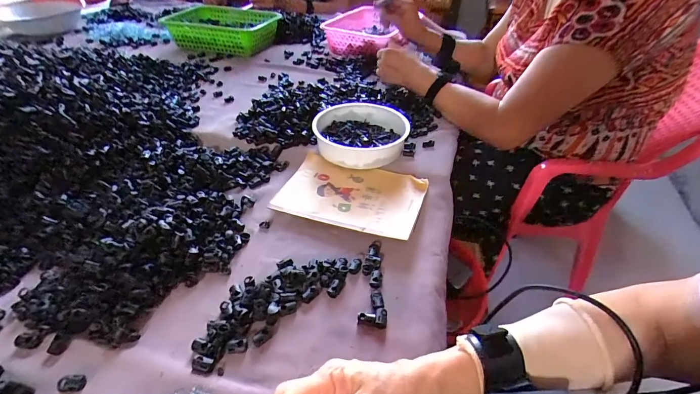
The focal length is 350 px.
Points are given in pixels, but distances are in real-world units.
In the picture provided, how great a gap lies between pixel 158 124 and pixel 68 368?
0.412 metres

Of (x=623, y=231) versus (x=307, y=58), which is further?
(x=623, y=231)

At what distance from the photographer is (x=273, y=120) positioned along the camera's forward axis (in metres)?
0.643

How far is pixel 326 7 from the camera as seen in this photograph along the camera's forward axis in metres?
1.515

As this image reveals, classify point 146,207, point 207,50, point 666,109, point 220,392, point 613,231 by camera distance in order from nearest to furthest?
point 220,392, point 146,207, point 666,109, point 207,50, point 613,231

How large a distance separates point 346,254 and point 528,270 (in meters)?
0.814

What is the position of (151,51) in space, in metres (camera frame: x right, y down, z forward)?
(-0.592, -0.433, 1.038)

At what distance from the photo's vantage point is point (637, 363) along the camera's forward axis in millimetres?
284

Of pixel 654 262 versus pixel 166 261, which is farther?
pixel 654 262

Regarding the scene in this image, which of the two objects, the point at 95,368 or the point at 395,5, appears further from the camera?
the point at 395,5

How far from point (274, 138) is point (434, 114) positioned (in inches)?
12.76

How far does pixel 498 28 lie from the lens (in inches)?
37.16

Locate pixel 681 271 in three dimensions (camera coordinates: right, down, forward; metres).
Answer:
(1.243, 0.280, 1.308)

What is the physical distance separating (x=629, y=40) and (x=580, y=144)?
216 millimetres

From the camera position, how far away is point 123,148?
55.6cm

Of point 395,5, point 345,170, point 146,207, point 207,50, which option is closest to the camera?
point 146,207

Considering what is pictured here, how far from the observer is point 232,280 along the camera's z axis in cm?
41.4

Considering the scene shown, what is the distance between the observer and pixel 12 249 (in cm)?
43.2

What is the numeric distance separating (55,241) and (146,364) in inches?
9.17

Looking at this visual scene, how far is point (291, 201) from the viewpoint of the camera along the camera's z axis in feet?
1.680

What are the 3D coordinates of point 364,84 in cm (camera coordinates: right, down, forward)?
(3.5, -26.6, 82.8)

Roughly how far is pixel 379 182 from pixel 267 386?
32.3 centimetres

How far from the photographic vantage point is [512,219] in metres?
0.771
